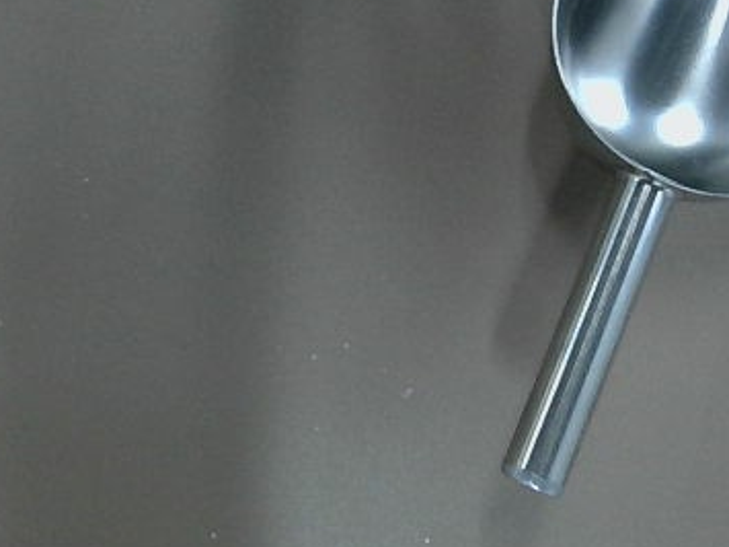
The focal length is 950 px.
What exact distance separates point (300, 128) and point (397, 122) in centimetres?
3.2

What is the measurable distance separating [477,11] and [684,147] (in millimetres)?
82

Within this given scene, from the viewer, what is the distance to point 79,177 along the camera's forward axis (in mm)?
316

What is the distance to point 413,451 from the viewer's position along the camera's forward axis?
1.054 ft

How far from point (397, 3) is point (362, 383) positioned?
0.417 ft

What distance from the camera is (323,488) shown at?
12.69 inches

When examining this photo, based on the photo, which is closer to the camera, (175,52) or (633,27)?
(633,27)

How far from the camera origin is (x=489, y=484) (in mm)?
322

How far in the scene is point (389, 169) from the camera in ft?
1.03

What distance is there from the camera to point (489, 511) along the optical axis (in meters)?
0.32

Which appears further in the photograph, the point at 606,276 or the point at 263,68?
the point at 263,68

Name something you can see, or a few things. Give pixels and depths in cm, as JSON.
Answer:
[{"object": "brown table", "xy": [146, 321], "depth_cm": 31.9}, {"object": "steel scoop", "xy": [711, 35], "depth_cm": 28.7}]

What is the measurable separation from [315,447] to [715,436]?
0.14 metres

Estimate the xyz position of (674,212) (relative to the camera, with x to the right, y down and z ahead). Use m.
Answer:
(0.105, -0.020, 0.314)

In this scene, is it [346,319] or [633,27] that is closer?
[633,27]

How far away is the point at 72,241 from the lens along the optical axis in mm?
318

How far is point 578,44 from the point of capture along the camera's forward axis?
0.914 ft

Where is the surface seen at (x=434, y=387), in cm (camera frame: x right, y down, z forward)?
(2.3, 3.8, 32.0)
